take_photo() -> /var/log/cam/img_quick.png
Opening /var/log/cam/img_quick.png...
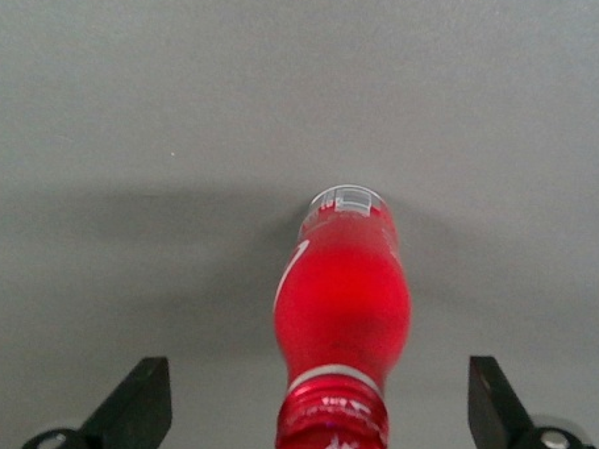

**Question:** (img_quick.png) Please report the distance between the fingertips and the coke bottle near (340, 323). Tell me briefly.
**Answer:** The gap is 17 millimeters.

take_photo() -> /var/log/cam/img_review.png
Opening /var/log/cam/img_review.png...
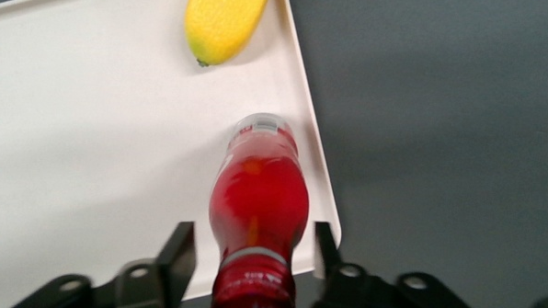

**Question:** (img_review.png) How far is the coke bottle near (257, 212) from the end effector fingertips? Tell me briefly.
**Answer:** 12 millimeters from the fingertips.

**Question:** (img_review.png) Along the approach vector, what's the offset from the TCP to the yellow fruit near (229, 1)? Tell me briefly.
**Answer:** 84 millimeters forward.

